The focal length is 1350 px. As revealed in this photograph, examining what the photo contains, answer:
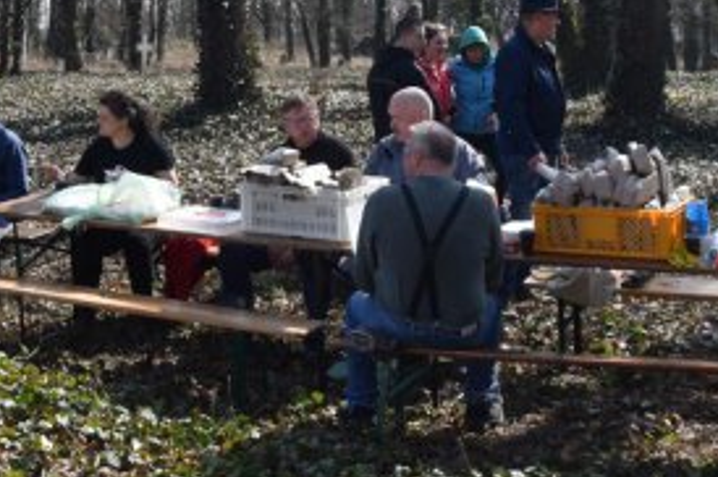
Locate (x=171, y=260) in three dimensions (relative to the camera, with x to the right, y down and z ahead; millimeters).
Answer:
(-1229, 143, 8816)

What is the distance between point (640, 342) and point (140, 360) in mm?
2988

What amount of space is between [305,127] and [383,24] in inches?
1399

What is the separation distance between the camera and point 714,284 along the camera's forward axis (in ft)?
23.9

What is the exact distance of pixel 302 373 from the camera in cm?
760

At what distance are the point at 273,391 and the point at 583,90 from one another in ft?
49.2

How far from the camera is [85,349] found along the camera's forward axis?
8.21m

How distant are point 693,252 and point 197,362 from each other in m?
2.97

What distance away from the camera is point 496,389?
6.68 meters

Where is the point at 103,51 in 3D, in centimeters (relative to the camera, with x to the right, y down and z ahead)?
(-1143, -837, 5934)

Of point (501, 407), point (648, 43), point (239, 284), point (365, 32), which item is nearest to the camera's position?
point (501, 407)

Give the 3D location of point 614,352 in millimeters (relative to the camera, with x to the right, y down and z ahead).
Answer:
(1499, 662, 8059)

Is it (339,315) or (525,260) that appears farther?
(339,315)

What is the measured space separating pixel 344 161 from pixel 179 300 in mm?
1355

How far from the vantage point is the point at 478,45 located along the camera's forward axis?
33.0ft

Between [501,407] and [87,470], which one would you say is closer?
[87,470]

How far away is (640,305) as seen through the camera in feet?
29.5

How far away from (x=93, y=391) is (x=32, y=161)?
30.1 feet

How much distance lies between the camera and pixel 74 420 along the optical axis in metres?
6.18

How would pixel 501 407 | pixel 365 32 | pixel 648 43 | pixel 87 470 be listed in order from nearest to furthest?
pixel 87 470 < pixel 501 407 < pixel 648 43 < pixel 365 32

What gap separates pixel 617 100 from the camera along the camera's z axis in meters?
17.0

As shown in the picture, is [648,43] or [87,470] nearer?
[87,470]

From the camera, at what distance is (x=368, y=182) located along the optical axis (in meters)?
7.47
